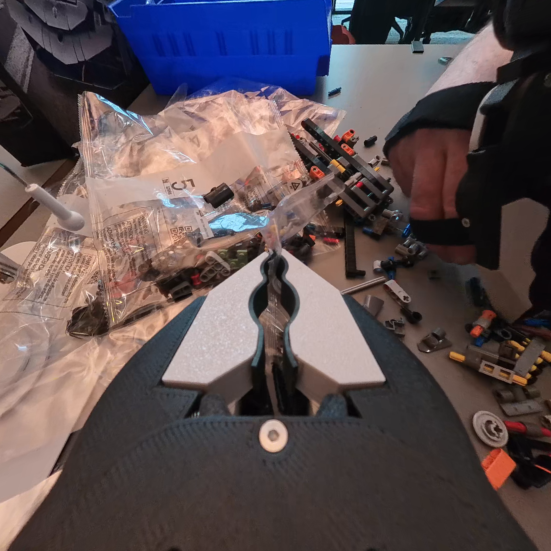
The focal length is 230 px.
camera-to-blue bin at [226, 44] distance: 32 centimetres.
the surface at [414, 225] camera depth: 18 centimetres.
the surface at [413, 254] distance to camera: 20 centimetres.
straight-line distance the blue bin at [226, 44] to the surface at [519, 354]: 47 centimetres.
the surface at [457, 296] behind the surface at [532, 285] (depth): 5 centimetres.
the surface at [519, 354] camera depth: 16 centimetres.
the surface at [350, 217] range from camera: 23 centimetres.
